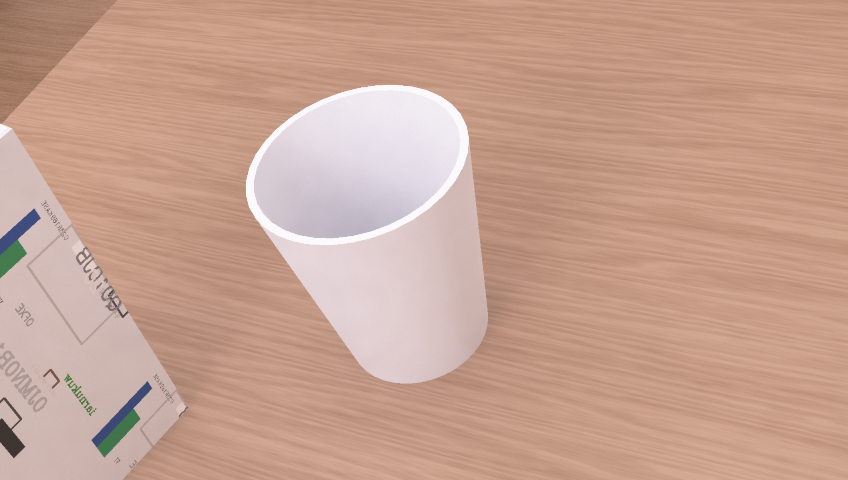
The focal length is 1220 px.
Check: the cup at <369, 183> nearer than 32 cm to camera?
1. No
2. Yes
1
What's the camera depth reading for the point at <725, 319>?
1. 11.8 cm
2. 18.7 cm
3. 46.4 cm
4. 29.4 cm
3
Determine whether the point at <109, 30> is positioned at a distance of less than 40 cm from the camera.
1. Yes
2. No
2
